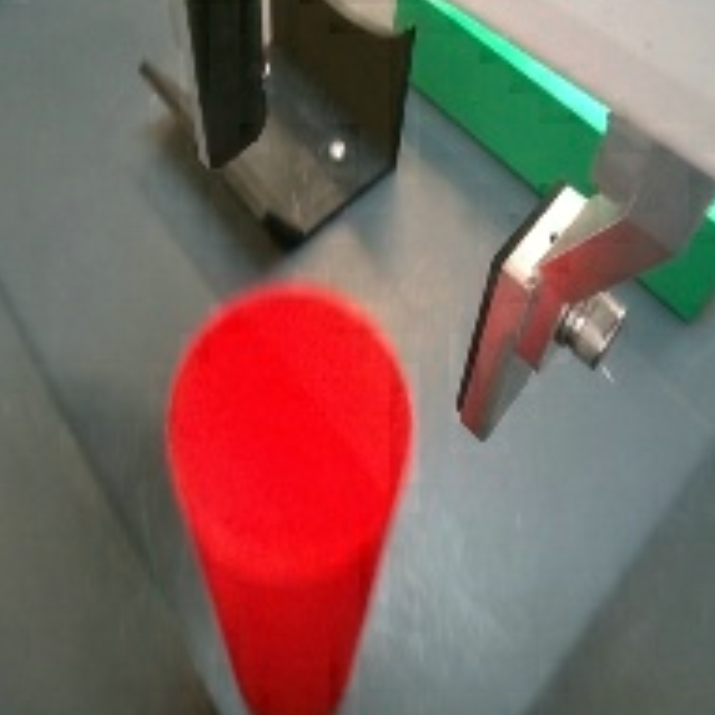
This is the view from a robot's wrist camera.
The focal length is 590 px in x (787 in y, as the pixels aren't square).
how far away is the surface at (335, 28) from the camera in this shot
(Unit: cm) Around 35.1 cm.
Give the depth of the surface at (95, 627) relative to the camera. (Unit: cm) Around 20.8 cm.
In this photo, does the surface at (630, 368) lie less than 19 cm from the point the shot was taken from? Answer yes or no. No.
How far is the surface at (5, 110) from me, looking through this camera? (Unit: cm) Around 36.9 cm.
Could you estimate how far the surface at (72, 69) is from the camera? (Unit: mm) Around 392 mm.
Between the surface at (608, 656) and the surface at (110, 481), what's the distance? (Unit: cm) Around 22.3 cm.
